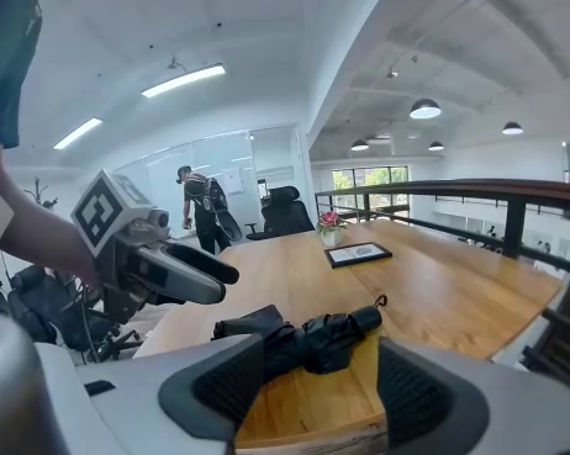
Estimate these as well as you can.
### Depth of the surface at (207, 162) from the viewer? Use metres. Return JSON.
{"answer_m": 3.552}

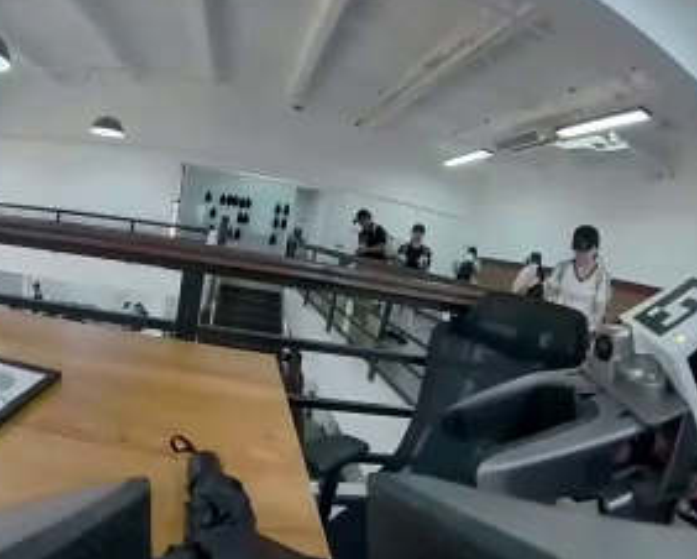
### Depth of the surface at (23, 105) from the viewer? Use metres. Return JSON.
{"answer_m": 4.186}

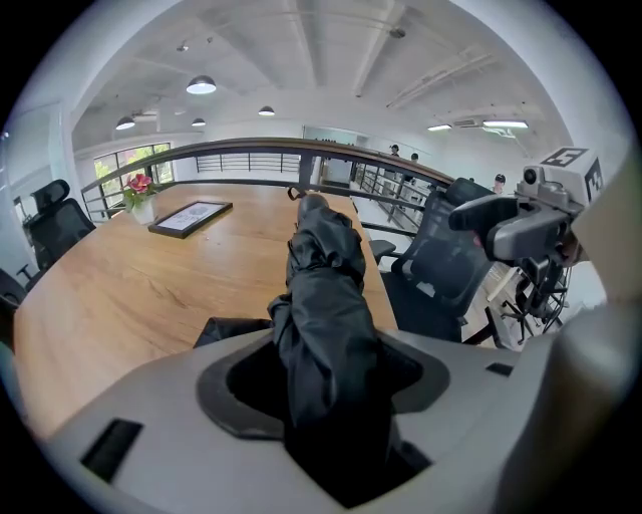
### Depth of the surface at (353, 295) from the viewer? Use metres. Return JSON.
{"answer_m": 0.101}

